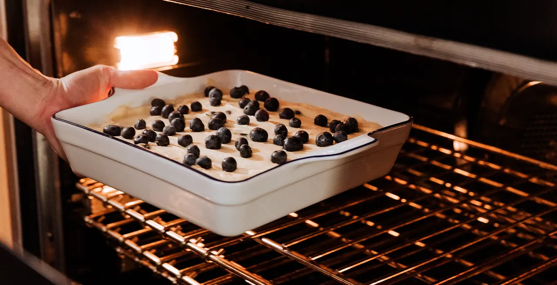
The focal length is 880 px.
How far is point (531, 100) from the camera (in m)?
1.066
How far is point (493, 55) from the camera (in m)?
0.631
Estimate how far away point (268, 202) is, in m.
0.771
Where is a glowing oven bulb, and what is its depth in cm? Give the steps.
Pixel: (146, 51)
Edge pixels: (119, 53), (175, 47)
Apparent span = sqrt((175 - 119)^2 + (53 - 47)^2) = 56 px
Real span: about 6.8 cm
Distance from the camera = focal length * real span / apparent span = 880 * 6.8 / 56 = 106.9 cm
